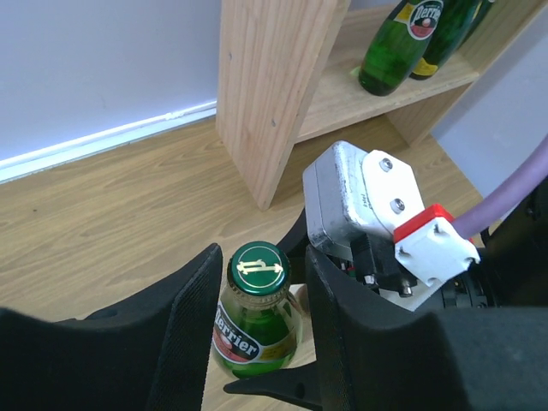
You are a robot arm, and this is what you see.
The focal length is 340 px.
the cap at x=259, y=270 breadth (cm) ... 2.6
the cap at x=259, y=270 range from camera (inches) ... 5.5
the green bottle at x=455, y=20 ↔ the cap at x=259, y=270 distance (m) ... 0.475
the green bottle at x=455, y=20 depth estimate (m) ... 0.439
